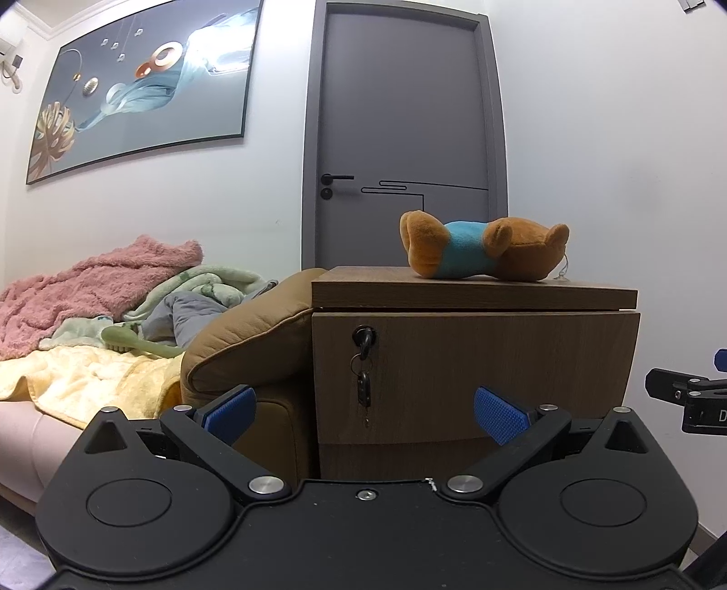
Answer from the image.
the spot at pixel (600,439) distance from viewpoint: 0.07 m
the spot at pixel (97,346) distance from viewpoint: 0.62 m
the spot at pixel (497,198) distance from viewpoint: 1.45 m
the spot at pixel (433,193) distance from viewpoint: 1.47 m
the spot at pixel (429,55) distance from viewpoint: 1.35 m
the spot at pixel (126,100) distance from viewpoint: 1.14 m
